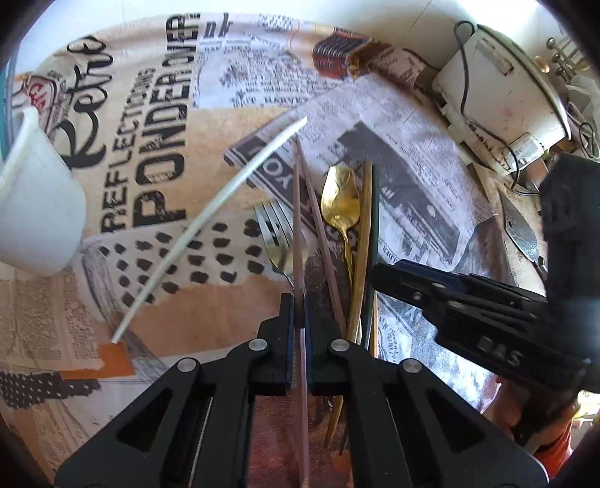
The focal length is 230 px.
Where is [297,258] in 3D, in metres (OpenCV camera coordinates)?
(-0.002, 0.010, 0.140)

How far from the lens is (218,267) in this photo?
0.14 m

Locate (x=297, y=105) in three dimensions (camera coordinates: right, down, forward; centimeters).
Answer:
(-0.3, -13.7, 20.2)

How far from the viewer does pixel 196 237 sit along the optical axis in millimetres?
138

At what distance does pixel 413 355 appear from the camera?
0.512 ft

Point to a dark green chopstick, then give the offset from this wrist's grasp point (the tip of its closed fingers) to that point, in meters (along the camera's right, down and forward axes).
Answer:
(374, 225), offset (0.055, -0.047, 0.035)

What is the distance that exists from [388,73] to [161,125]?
340 millimetres

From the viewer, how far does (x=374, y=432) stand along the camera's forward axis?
41 millimetres

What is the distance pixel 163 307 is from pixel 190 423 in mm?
89

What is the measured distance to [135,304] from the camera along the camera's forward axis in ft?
0.37

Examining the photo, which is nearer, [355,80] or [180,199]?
[180,199]

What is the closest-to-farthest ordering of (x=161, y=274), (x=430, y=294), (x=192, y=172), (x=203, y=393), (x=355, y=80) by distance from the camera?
1. (x=203, y=393)
2. (x=430, y=294)
3. (x=161, y=274)
4. (x=192, y=172)
5. (x=355, y=80)

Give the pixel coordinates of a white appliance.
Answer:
[499, 94]

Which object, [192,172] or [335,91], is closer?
[192,172]

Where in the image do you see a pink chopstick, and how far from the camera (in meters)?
(298,225), 0.156 meters

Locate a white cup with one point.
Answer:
(34, 203)

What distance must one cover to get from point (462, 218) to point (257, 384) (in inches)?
10.83

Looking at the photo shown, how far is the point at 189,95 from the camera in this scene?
17.1 cm

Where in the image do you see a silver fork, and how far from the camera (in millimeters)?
(278, 233), 155 millimeters

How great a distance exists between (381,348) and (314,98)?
0.801 feet

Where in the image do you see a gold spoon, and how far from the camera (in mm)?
[339, 203], 161 mm

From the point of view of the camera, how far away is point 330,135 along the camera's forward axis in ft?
0.65

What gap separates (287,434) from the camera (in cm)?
11.2
